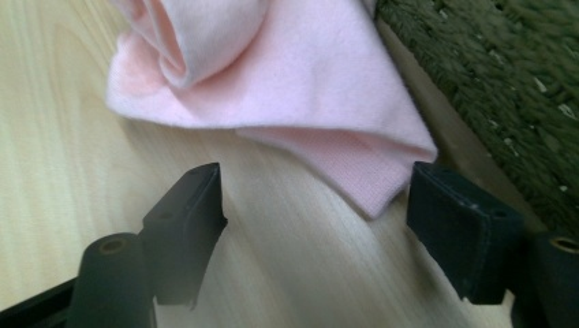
| soft pink folded cloth in frame | 1. |
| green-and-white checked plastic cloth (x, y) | Green-and-white checked plastic cloth not found. |
| depth at the spot at pixel (432,176) | 8.1 centimetres. |
| the spot at pixel (321,196) distance to camera | 11.3 centimetres. |
